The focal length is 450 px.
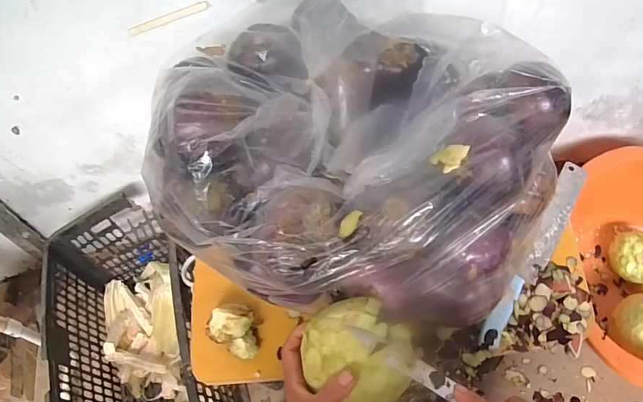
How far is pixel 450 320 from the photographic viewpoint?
1.669 feet

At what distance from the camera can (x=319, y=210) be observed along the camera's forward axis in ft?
1.366

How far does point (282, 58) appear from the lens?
53.1cm

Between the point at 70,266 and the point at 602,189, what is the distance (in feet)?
3.926

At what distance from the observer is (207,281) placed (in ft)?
2.142

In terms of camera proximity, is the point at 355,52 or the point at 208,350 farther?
the point at 208,350

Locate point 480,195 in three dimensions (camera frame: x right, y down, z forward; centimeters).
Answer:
(14.4, -0.8, 39.1)

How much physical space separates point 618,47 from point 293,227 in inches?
27.38

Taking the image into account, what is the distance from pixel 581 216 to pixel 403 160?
2.150ft

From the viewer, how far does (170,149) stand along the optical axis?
1.318ft

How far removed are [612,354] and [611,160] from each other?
455 mm

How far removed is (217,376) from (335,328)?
30.5cm

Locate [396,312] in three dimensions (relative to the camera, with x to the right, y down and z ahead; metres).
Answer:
(0.079, 0.118, 0.455)

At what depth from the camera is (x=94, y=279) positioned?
36.88 inches

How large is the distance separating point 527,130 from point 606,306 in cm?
61.3

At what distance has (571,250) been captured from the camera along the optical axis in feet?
1.912

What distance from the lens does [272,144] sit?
0.427m

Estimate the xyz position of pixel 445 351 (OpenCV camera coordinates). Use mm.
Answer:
(157, 192, 529)

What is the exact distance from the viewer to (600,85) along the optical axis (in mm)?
757
